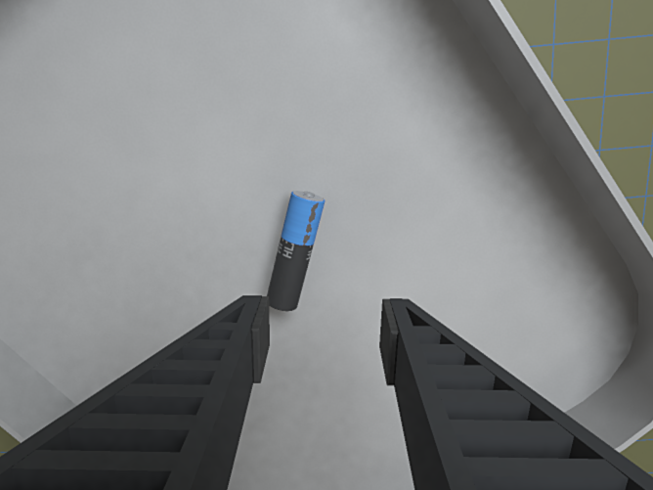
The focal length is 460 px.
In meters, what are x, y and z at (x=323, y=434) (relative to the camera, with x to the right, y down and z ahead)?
(-0.002, 0.096, 0.233)

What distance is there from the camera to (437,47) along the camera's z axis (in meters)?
0.177

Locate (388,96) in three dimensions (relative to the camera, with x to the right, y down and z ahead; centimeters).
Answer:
(2.5, -5.9, 18.3)

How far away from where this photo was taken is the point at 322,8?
0.173m

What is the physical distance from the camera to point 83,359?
0.221 m

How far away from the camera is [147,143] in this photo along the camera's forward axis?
19.0 cm

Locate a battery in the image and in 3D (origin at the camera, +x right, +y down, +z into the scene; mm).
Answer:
[294,249], at (-13, 2, 188)

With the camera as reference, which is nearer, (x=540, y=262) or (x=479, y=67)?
(x=479, y=67)

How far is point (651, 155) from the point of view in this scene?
192mm

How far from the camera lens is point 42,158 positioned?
7.56 inches

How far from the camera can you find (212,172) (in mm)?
193

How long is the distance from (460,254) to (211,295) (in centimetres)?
11.4

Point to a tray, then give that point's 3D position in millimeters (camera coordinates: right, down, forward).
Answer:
[203,163], at (-51, -34, 192)

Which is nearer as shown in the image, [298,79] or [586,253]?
[298,79]

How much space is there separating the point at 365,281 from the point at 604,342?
11.8cm

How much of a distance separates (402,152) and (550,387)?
137mm

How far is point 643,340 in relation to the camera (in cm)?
20.8

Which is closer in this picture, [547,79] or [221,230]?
[547,79]

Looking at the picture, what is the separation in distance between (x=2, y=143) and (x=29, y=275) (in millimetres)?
58
